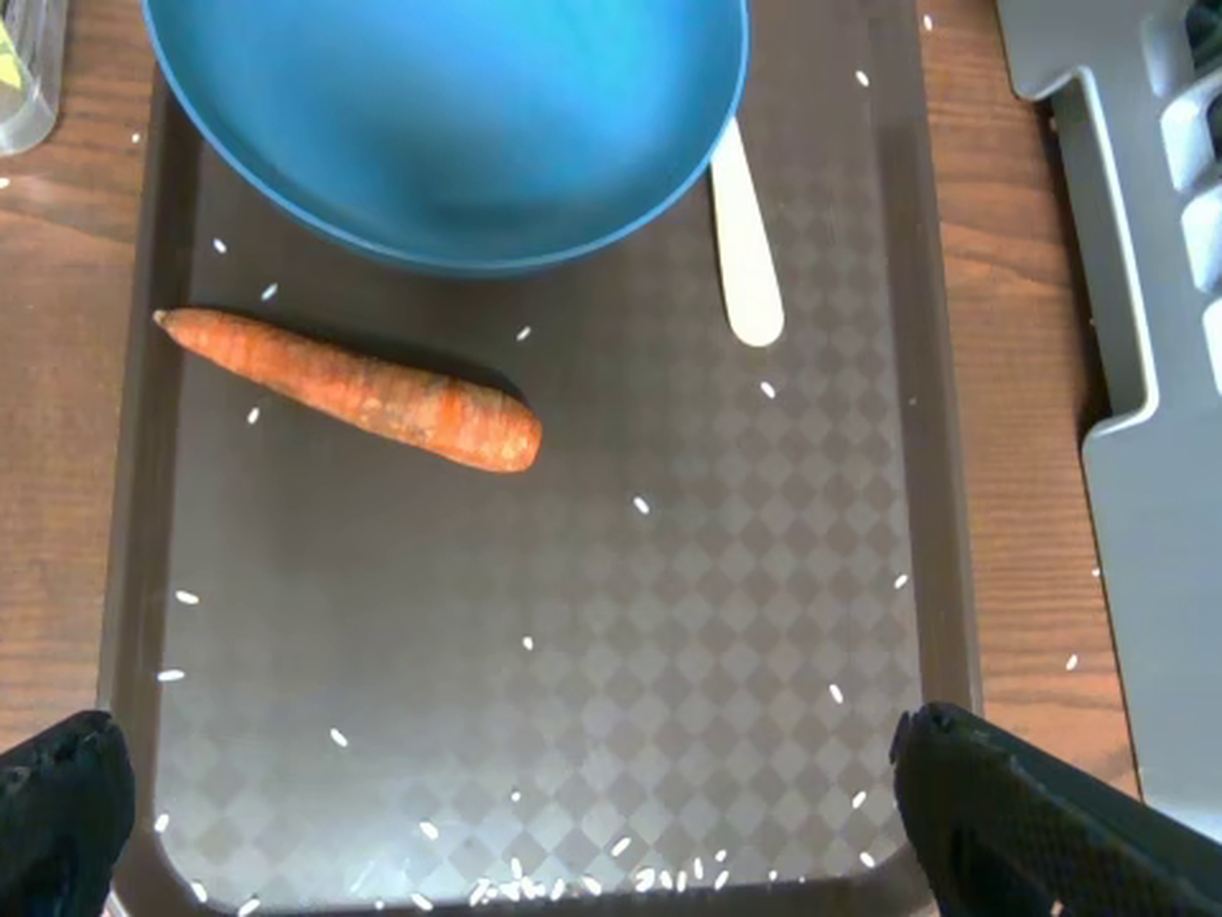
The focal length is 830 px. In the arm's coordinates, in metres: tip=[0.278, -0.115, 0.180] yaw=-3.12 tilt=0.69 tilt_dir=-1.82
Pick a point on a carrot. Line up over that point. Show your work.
Carrot: pixel (431, 411)
Where the gripper would land: (382, 670)
Error right in the image ~ 0.011 m
Error up in the image ~ 0.083 m
Image right, in the arm's axes = (cos(yaw), sin(yaw)) = (cos(-3.12), sin(-3.12)) = (-1.000, -0.022)
Image up, in the arm's axes = (-sin(yaw), cos(yaw)) = (0.022, -1.000)
Move = error right * image right + error up * image up = 0.011 * (-1.000, -0.022) + 0.083 * (0.022, -1.000) = (-0.009, -0.083) m
Goal = tip + move = (0.278, -0.115) + (-0.009, -0.083) = (0.269, -0.198) m
Length of the move = sqrt((-0.009)**2 + (-0.083)**2) = 0.083 m
Already lined up (within 0.02 m)? 0.083 >= 0.02, so no
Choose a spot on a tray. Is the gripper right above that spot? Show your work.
Tray: pixel (594, 650)
Where the gripper would land: (382, 670)
Error right in the image ~ 0.073 m
Error up in the image ~ 0.006 m
Image right, in the arm's axes = (cos(yaw), sin(yaw)) = (cos(-3.12), sin(-3.12)) = (-1.000, -0.022)
Image up, in the arm's axes = (-sin(yaw), cos(yaw)) = (0.022, -1.000)
Move = error right * image right + error up * image up = 0.073 * (-1.000, -0.022) + 0.006 * (0.022, -1.000) = (-0.073, -0.008) m
Goal = tip + move = (0.278, -0.115) + (-0.073, -0.008) = (0.205, -0.123) m
Length of the move = sqrt((-0.073)**2 + (-0.008)**2) = 0.073 m
Lined up (within 0.02 m)? 0.073 >= 0.02, so no
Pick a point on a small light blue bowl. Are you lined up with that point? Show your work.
Small light blue bowl: pixel (477, 131)
Where the gripper would land: (382, 670)
Error right in the image ~ 0.028 m
Error up in the image ~ 0.198 m
Image right, in the arm's axes = (cos(yaw), sin(yaw)) = (cos(-3.12), sin(-3.12)) = (-1.000, -0.022)
Image up, in the arm's axes = (-sin(yaw), cos(yaw)) = (0.022, -1.000)
Move = error right * image right + error up * image up = 0.028 * (-1.000, -0.022) + 0.198 * (0.022, -1.000) = (-0.024, -0.199) m
Goal = tip + move = (0.278, -0.115) + (-0.024, -0.199) = (0.254, -0.314) m
Length of the move = sqrt((-0.024)**2 + (-0.199)**2) = 0.200 m
Lined up (within 0.02 m)? 0.200 >= 0.02, so no
